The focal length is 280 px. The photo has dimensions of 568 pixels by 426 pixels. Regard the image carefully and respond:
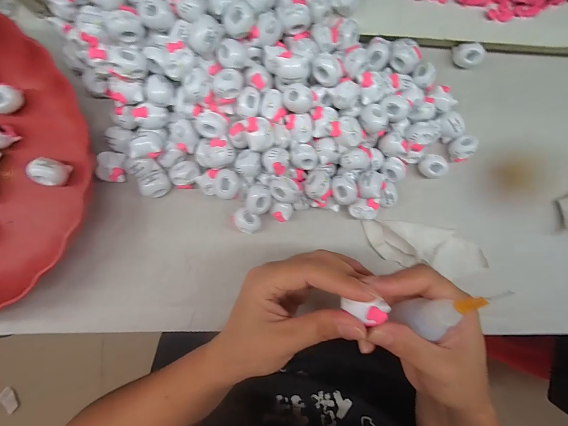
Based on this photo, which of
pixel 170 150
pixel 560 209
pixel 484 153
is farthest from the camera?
pixel 484 153

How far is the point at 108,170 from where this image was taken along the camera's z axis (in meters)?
0.235

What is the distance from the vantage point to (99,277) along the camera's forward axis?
252mm

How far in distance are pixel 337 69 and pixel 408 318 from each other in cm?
18.6

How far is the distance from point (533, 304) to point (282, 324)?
0.270m

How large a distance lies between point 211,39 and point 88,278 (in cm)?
22.8

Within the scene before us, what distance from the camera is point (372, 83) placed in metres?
0.229

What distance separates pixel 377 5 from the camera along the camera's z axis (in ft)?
0.814

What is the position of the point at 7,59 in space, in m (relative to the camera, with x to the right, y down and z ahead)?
(-0.231, -0.128, 0.234)

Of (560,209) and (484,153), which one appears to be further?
(484,153)

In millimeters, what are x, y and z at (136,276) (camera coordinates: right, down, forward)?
(-135, 58, 257)

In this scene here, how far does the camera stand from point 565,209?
0.893 ft

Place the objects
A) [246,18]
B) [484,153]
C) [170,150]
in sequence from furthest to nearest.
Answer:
[484,153] > [170,150] > [246,18]

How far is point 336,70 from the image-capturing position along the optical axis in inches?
8.59

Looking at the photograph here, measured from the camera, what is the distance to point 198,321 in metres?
0.253

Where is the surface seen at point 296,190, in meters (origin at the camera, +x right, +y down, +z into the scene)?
(0.010, -0.018, 0.228)

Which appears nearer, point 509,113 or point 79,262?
point 79,262

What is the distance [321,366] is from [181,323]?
0.155 metres

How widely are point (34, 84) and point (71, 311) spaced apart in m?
0.200

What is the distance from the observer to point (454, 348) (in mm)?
171

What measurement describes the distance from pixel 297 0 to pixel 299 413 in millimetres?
352

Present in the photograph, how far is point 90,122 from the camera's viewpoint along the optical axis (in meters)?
0.249

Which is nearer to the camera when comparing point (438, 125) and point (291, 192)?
point (291, 192)
